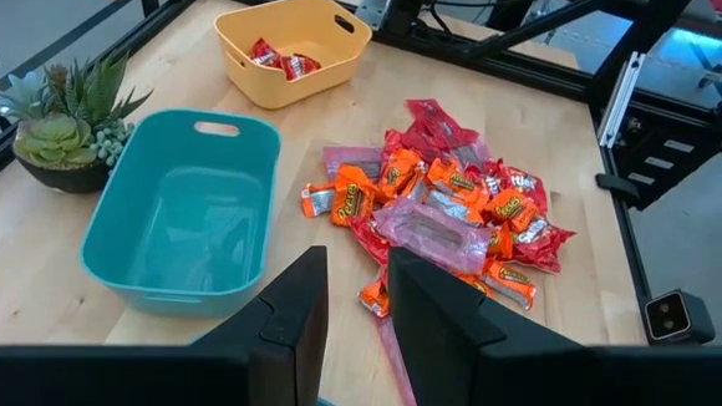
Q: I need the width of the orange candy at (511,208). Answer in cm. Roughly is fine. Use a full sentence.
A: The breadth of the orange candy at (511,208) is about 5 cm.
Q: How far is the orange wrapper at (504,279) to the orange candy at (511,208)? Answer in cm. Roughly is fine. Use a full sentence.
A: Taking depth into account, the orange wrapper at (504,279) and the orange candy at (511,208) are 10 cm apart.
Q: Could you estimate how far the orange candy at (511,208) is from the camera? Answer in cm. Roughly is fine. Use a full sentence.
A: The z-distance from the camera to the orange candy at (511,208) is 48 cm.
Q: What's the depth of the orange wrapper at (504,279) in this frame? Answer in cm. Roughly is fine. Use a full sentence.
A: Relative to the camera, the orange wrapper at (504,279) sits at a depth of 42 cm.
